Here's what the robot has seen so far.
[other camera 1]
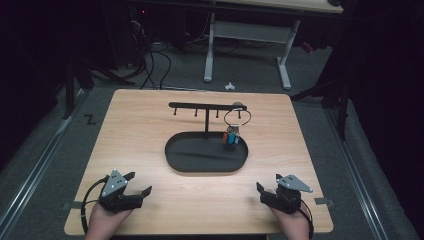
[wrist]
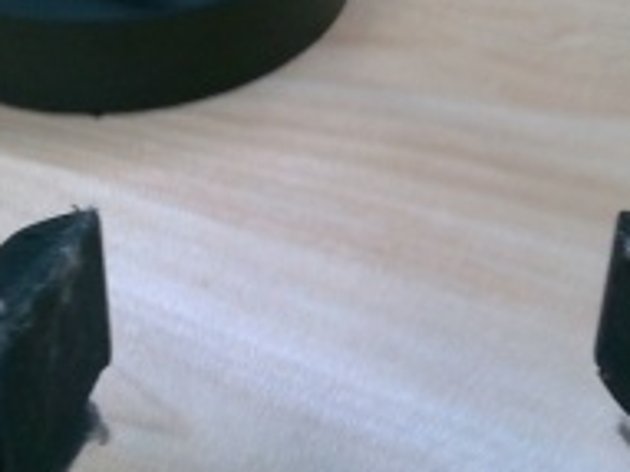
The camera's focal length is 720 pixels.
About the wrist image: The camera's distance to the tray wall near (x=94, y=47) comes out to 169 millimetres.
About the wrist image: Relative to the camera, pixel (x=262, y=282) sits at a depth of 160 millimetres.
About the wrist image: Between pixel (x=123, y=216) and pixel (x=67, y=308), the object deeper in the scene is pixel (x=123, y=216).
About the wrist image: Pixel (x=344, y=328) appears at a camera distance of 154 millimetres.
